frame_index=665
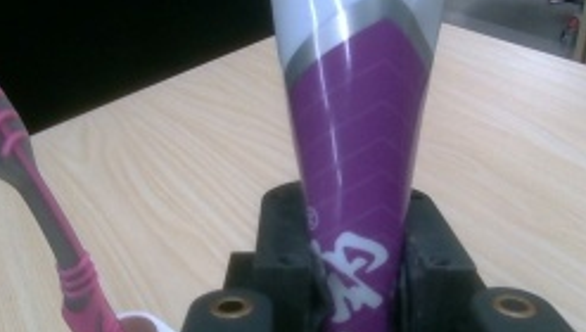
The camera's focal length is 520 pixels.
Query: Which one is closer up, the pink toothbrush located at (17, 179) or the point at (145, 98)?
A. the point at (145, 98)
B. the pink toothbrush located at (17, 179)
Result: B. the pink toothbrush located at (17, 179)
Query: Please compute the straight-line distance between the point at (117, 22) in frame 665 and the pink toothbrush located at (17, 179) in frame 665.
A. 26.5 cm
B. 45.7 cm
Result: B. 45.7 cm
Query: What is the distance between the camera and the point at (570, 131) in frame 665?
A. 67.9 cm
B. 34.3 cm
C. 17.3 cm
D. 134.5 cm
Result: B. 34.3 cm
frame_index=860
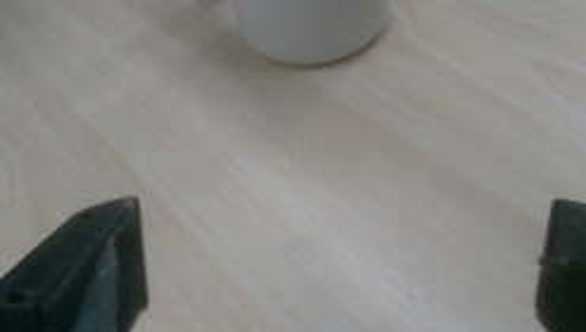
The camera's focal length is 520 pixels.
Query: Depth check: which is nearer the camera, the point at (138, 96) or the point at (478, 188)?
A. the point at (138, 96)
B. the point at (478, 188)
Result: B. the point at (478, 188)
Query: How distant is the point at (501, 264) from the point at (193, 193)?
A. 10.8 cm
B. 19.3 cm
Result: A. 10.8 cm
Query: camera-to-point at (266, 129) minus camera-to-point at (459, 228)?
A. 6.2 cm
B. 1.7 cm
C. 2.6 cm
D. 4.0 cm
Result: D. 4.0 cm
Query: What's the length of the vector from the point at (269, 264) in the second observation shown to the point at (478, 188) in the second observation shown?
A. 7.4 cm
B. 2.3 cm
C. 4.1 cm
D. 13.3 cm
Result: A. 7.4 cm
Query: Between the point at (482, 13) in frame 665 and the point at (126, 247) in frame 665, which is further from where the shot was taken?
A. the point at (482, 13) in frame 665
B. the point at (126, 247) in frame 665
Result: A. the point at (482, 13) in frame 665
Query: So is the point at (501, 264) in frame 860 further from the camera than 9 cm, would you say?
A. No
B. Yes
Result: B. Yes
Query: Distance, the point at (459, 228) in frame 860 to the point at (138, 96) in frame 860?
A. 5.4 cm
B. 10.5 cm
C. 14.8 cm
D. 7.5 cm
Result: C. 14.8 cm
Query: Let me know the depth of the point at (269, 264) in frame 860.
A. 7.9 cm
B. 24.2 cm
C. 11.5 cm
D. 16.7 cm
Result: D. 16.7 cm
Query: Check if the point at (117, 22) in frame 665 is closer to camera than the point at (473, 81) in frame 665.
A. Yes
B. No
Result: B. No
